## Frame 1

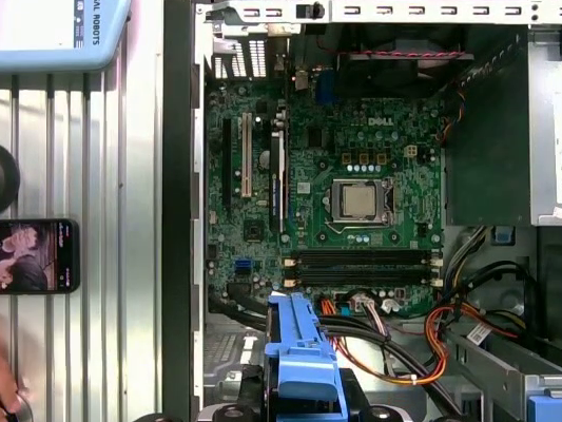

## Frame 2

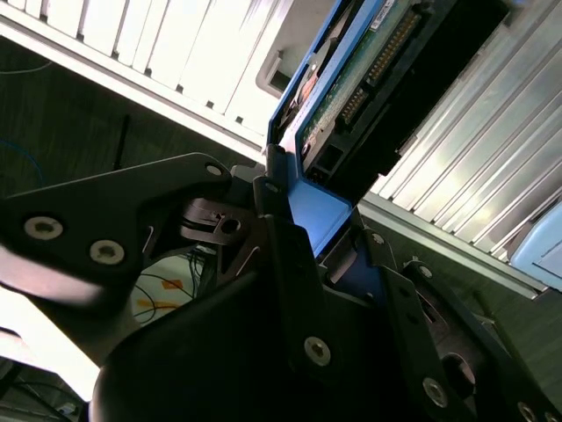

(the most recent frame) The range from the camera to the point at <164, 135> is 130.5cm.
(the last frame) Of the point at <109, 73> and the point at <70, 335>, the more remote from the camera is the point at <109, 73>.
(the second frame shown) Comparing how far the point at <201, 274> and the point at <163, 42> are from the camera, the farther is the point at <201, 274>.
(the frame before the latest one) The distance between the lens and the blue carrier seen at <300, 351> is 13.2cm.
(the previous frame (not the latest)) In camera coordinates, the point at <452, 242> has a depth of 44.7cm.
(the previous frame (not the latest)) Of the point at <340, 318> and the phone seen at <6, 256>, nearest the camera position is the point at <340, 318>.
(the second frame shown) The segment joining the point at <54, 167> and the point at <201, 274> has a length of 72.9cm.
